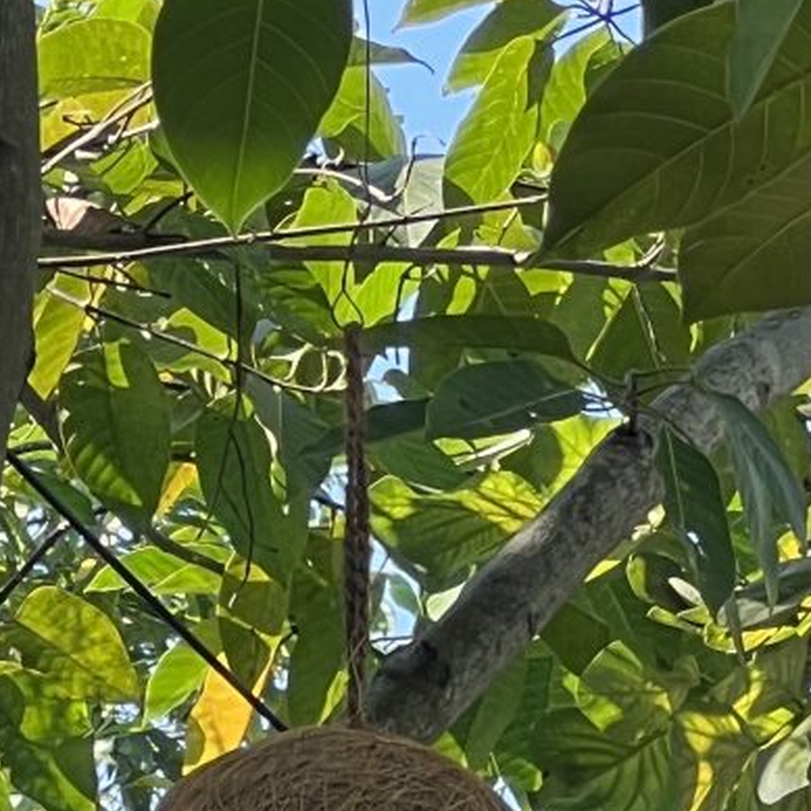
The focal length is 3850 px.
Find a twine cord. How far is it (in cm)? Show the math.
Pixel: (357, 530)
Edge pixels: (353, 324), (357, 722)
Size in pixels = √((357 - 353)² + (722 - 324)²) = 398 px
Real size ≈ 24.2 cm
Depth = focal length · real size / size in pixels = 3850 · 24.2 / 398 = 234.1 cm
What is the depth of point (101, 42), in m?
2.66
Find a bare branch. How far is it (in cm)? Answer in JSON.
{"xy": [401, 703], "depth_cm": 252.0}
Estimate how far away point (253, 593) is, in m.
2.80
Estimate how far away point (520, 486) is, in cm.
294.6
